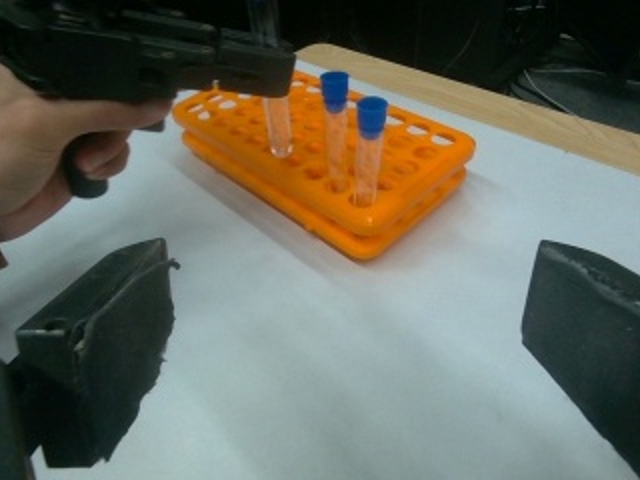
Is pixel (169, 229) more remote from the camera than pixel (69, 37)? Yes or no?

Yes

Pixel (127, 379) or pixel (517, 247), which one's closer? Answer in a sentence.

In this photo, of pixel (517, 247) and pixel (127, 379), the one closer to the camera is pixel (127, 379).

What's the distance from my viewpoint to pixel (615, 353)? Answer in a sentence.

Pixel (615, 353) lies at roughly 7.3 cm from the camera.

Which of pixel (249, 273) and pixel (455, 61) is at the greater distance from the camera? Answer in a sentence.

Of pixel (249, 273) and pixel (455, 61), the one farther from the camera is pixel (455, 61).

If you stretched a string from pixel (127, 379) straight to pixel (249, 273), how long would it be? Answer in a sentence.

The real-world distance between pixel (127, 379) and pixel (249, 273) is approximately 23.4 cm.

